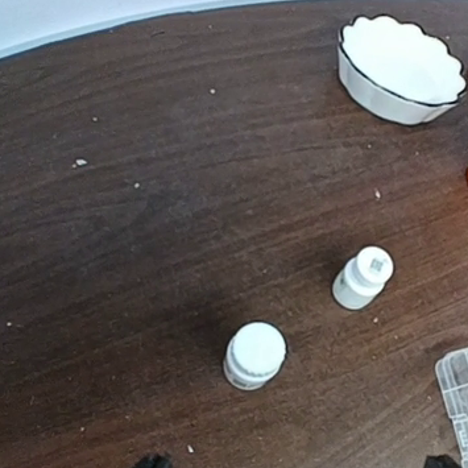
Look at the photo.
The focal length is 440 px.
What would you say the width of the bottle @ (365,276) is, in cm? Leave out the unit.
3.0
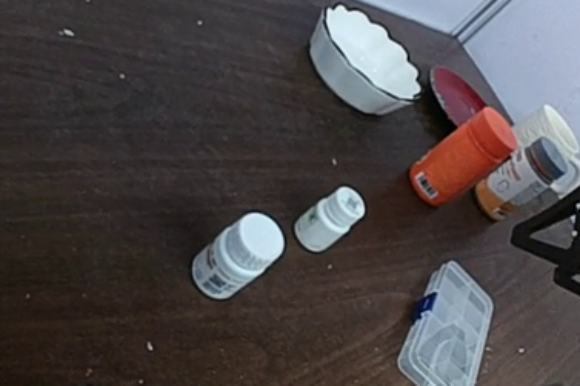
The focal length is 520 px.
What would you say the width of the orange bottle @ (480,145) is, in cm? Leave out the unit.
5.3
